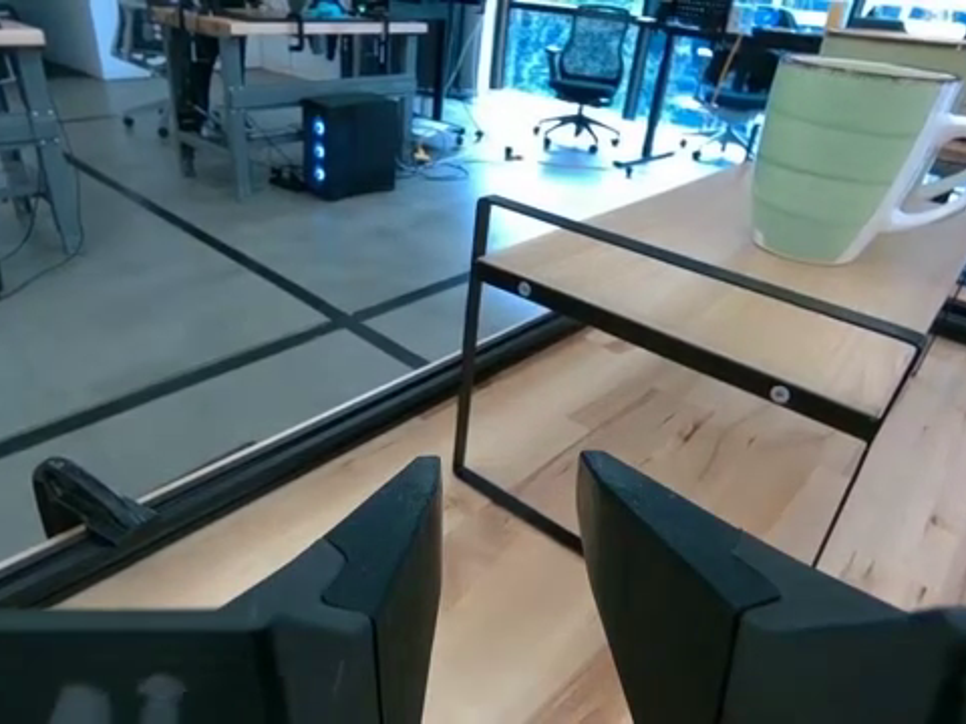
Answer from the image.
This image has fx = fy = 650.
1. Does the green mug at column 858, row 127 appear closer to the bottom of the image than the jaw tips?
no
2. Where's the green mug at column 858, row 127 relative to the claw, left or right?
right
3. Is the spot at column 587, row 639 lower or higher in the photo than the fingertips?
lower
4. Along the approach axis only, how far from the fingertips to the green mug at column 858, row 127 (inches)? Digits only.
10.1
